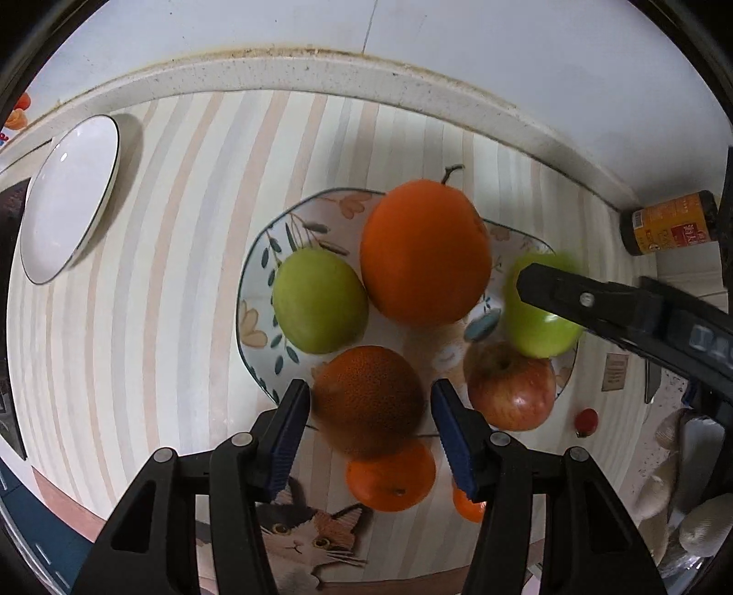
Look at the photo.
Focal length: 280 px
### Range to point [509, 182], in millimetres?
226

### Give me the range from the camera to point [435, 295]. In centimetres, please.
13.3

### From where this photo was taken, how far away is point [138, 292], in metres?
0.167

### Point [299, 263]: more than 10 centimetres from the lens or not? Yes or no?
Yes

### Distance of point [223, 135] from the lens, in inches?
7.1

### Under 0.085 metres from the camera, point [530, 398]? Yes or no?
No

